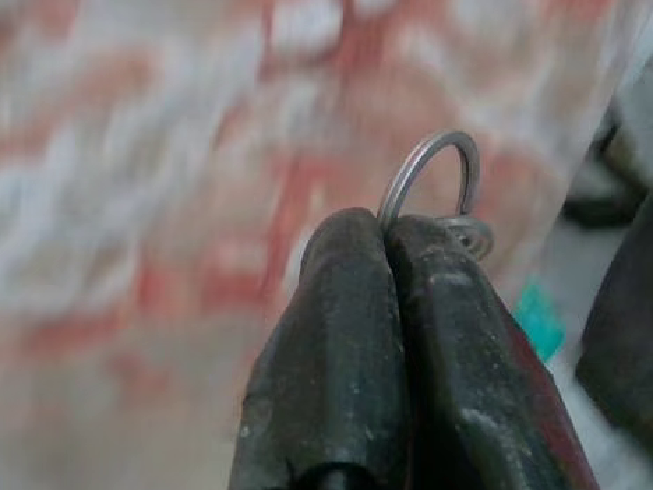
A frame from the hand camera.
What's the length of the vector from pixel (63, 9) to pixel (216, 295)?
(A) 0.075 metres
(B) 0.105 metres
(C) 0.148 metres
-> (C) 0.148 metres
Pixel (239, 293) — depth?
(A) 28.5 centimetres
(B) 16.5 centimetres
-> (A) 28.5 centimetres
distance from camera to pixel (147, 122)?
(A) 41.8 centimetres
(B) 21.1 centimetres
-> (B) 21.1 centimetres
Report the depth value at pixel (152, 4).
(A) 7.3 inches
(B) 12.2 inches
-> (A) 7.3 inches
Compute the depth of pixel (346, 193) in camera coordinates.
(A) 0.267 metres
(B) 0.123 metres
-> (A) 0.267 metres
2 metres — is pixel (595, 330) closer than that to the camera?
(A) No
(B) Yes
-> (B) Yes
